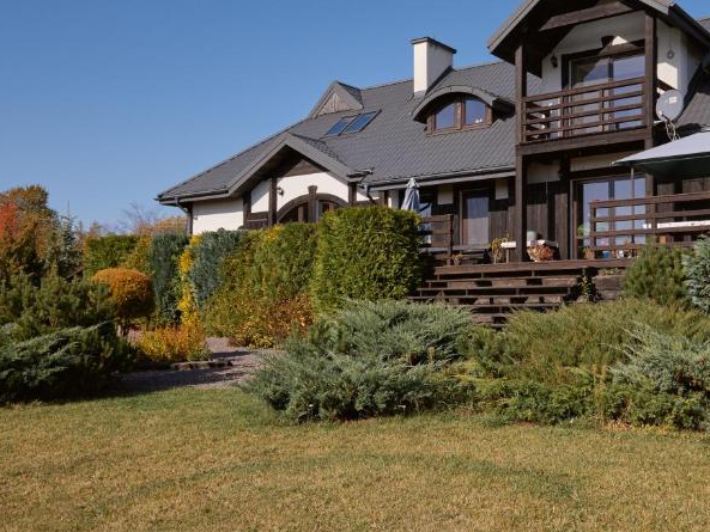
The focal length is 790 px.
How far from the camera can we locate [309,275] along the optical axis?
17438 millimetres

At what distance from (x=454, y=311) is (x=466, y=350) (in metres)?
1.02

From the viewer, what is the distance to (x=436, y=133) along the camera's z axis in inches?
922

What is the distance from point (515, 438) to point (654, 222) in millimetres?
9323

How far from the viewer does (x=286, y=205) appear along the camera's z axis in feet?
82.0

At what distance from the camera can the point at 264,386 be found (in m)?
8.80

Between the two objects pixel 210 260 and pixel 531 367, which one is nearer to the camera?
pixel 531 367

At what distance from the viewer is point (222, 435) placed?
26.0 ft

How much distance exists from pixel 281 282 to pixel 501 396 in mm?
9897

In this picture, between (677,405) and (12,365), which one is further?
(12,365)

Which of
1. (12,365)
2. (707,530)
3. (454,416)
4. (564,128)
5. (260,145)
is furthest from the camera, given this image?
(260,145)

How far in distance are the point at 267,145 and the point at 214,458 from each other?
22.9 meters

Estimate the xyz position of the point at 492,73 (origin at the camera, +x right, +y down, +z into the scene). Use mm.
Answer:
(4296, -6013, 24231)

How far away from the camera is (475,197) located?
2137 centimetres

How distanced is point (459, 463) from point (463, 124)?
17.8 meters

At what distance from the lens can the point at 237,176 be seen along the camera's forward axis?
26.1 metres

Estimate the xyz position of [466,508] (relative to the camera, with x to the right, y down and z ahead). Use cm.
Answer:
(74, 161, 519)

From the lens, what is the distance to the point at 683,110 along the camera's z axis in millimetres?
17905

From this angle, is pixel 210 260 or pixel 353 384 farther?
pixel 210 260

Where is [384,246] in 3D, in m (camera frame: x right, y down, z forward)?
(0.60, -0.38, 15.54)

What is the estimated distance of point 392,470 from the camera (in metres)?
6.23

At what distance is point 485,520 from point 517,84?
1497cm

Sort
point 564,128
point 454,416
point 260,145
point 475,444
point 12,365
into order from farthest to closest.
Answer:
1. point 260,145
2. point 564,128
3. point 12,365
4. point 454,416
5. point 475,444
